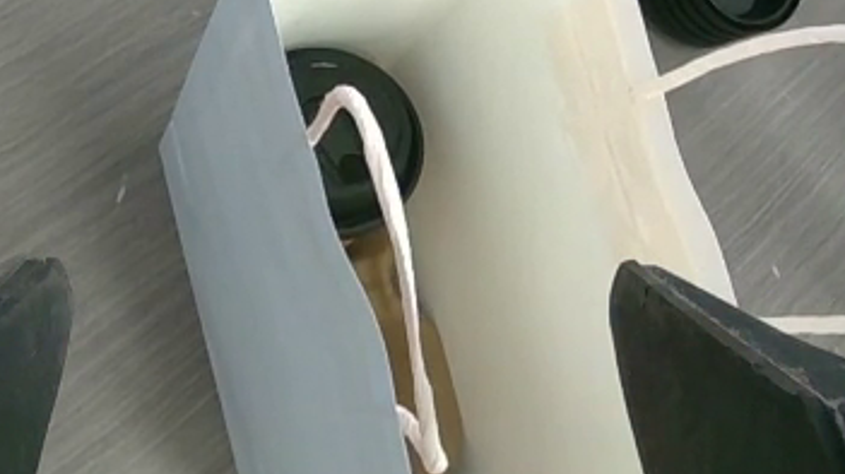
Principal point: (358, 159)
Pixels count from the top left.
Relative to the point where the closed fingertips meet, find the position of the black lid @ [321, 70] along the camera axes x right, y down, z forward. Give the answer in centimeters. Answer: (-1.3, -5.6, 26.3)
